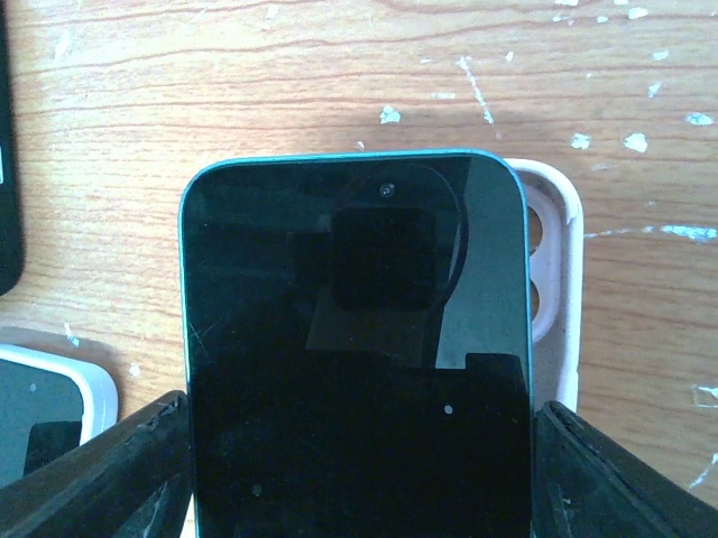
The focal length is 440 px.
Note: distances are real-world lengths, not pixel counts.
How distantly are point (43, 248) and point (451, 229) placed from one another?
166mm

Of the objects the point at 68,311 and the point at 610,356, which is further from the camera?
the point at 68,311

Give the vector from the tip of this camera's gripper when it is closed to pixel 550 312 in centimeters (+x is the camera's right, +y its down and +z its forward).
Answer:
(4.6, -2.1, 1.2)

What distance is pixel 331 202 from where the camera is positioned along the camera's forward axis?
0.089m

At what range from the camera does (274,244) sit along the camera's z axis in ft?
0.293

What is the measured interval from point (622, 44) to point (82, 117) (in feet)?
0.613

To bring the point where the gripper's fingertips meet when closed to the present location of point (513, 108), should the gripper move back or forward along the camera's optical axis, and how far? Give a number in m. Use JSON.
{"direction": "forward", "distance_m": 0.021}

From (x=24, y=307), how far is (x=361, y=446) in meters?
0.158

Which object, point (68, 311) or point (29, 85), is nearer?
point (68, 311)

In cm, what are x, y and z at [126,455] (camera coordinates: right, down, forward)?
(-3.5, 2.9, 6.6)

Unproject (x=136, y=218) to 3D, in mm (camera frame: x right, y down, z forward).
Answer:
(-80, -18, 157)

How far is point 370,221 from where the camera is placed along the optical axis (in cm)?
8.8

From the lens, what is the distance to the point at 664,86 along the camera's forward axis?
0.105 m

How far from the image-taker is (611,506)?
62mm

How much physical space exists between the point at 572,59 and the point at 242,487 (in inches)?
5.07

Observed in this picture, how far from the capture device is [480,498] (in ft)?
0.282

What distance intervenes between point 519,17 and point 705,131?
55 millimetres

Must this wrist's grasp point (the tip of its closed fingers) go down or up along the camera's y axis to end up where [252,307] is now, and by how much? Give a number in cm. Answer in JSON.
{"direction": "up", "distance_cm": 2.4}

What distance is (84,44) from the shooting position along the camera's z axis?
0.577 feet

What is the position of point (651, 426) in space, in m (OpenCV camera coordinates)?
(0.067, 0.036, 0.099)

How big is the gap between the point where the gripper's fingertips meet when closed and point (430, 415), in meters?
0.016

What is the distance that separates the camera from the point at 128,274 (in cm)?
15.5

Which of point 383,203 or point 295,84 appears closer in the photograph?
point 383,203

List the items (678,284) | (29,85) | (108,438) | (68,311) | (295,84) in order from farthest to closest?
(29,85) → (68,311) → (295,84) → (678,284) → (108,438)

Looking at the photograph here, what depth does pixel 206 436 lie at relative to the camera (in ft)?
0.290

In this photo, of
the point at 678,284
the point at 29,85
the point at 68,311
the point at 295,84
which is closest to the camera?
the point at 678,284
